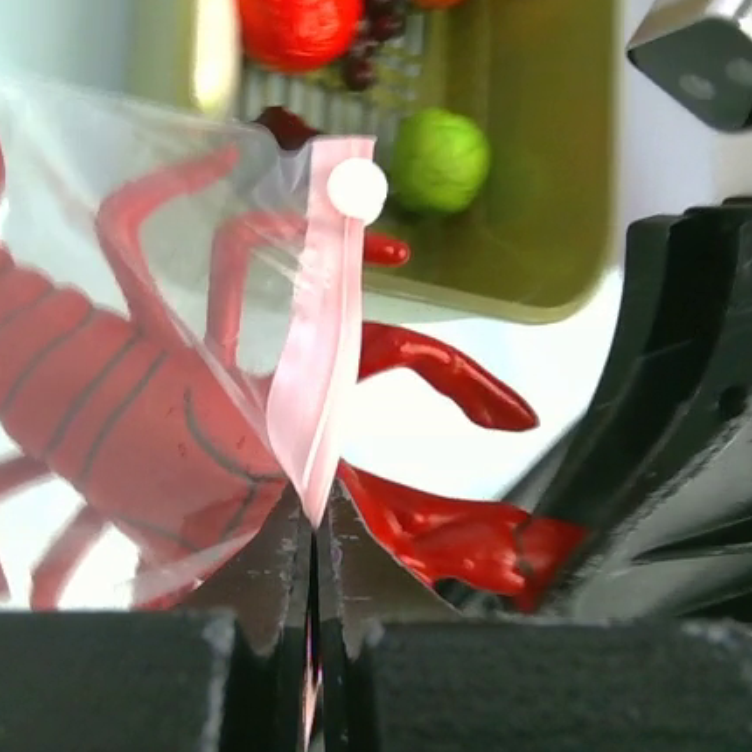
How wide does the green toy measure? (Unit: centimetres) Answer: 6.5
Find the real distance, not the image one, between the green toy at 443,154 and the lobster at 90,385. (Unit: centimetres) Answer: 31.9
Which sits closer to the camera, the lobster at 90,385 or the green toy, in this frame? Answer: lobster
